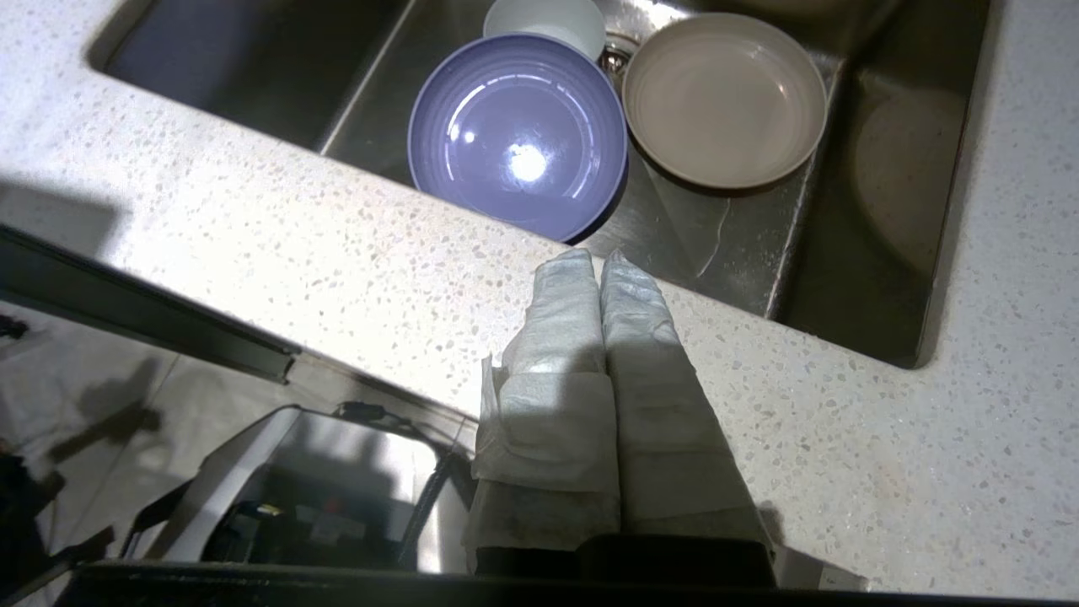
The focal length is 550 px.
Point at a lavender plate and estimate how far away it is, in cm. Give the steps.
Location: (519, 136)
Endpoints: (420, 92), (625, 165)
Size in pixels = √((625 − 420)² + (165 − 92)²) = 218 px
True size ≈ 19.3 cm
Depth = focal length × true size / size in pixels = 550 × 19.3 / 218 = 48.7 cm
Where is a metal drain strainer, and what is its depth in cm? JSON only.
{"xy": [617, 52], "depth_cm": 57.3}
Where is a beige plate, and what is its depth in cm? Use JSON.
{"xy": [724, 99], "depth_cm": 54.7}
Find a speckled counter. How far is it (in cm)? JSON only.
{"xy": [296, 245], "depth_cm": 28.5}
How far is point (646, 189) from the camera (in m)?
0.532
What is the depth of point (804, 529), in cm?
24.4
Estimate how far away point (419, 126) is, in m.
0.489
